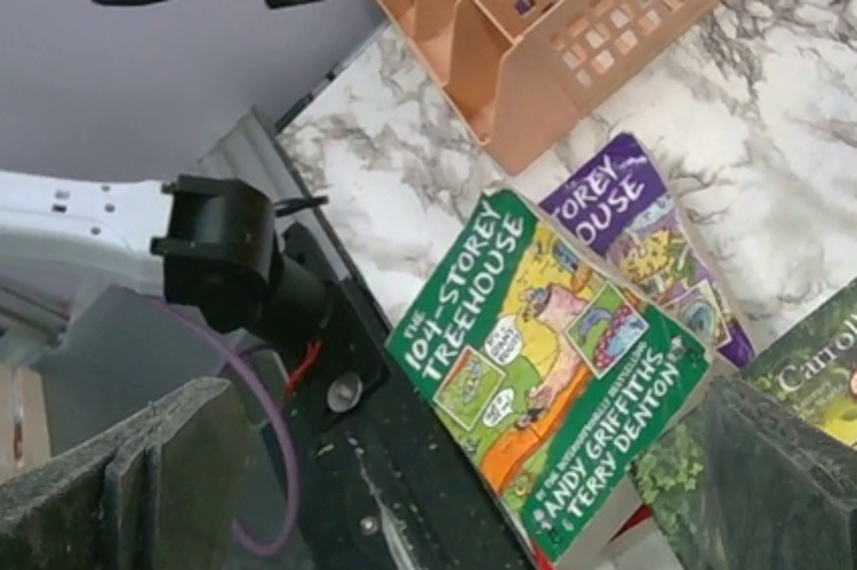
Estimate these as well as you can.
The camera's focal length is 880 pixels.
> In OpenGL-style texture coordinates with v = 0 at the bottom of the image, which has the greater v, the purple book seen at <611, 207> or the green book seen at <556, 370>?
the purple book
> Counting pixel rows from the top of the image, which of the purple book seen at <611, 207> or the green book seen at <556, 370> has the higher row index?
the green book
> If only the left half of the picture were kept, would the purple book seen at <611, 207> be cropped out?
yes
